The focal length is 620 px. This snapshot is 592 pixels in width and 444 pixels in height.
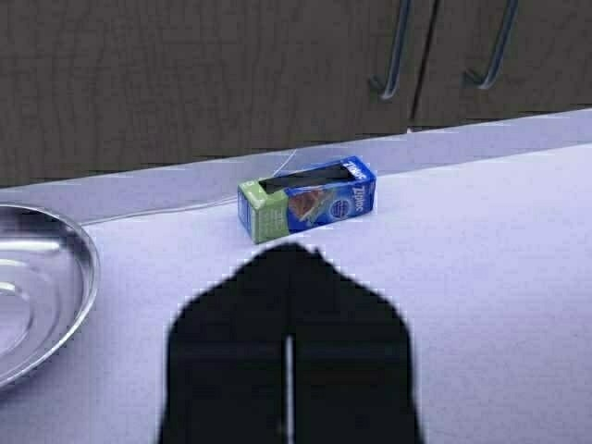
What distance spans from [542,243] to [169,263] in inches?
18.87

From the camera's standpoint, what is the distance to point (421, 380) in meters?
0.65

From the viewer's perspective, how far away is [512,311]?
2.380ft

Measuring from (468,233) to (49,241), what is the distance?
0.52m

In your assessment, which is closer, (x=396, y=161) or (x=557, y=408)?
(x=557, y=408)

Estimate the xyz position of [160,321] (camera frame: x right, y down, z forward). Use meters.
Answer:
(-0.155, 0.088, 0.686)

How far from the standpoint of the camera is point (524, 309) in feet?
2.39

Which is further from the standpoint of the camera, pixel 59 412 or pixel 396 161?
pixel 396 161

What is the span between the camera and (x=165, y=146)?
72.7 cm

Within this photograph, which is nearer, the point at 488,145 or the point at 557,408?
the point at 557,408

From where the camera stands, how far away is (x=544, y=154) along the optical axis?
3.165 feet

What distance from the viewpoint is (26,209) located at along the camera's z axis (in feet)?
2.21

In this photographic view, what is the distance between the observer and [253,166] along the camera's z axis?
30.94 inches

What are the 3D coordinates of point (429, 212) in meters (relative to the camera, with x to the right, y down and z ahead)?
(0.176, -0.040, 0.848)

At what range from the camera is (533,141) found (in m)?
0.94

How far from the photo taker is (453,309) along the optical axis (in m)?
0.72

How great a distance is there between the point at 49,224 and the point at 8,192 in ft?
0.22

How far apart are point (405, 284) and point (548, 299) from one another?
171mm

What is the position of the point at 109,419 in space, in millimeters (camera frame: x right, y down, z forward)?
(-183, 171, 597)

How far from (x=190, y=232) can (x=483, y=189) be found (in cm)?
42.0

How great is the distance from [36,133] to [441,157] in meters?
0.54
